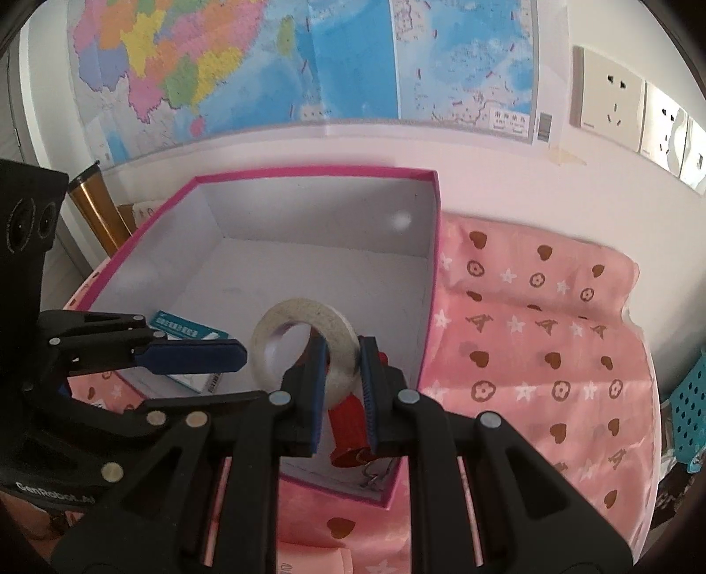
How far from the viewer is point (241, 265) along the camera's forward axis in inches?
12.78

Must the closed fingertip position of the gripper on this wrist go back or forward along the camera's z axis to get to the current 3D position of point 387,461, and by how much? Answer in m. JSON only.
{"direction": "forward", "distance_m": 0.031}

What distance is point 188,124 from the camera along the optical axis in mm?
302

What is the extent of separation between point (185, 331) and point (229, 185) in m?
0.177

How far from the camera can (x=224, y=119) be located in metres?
0.282

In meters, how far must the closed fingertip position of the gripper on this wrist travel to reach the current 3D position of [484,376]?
0.142

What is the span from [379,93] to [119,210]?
2.053ft

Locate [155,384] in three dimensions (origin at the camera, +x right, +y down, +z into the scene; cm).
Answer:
(-18.7, 10.7, 20.8)

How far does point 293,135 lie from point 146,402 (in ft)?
0.951

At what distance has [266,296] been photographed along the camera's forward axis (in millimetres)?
284

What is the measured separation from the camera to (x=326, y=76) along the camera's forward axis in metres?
0.213

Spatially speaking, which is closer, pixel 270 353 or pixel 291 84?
pixel 270 353

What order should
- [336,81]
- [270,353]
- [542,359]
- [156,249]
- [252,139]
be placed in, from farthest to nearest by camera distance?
[252,139] → [156,249] → [336,81] → [542,359] → [270,353]

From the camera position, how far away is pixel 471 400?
0.181 meters

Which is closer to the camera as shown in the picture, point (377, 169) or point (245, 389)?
point (245, 389)

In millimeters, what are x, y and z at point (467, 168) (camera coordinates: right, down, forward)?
(124, -108, 234)

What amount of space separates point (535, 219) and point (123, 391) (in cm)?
49.6

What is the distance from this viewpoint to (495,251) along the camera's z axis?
9.78 inches

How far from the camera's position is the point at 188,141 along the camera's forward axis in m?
0.324

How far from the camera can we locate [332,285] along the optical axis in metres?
0.283

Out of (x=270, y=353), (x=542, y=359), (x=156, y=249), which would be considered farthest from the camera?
(x=156, y=249)

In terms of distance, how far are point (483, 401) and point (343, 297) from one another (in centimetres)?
16.3

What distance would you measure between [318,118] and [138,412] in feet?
0.939

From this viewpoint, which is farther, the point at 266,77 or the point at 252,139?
the point at 252,139

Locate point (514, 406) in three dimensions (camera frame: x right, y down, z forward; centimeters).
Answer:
(13.9, 10.4, 16.8)

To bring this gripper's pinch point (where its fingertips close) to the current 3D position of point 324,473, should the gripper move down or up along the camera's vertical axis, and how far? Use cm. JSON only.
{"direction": "down", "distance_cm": 10.8}

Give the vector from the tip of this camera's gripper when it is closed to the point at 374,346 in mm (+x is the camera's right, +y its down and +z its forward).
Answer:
(12, -8, -19)
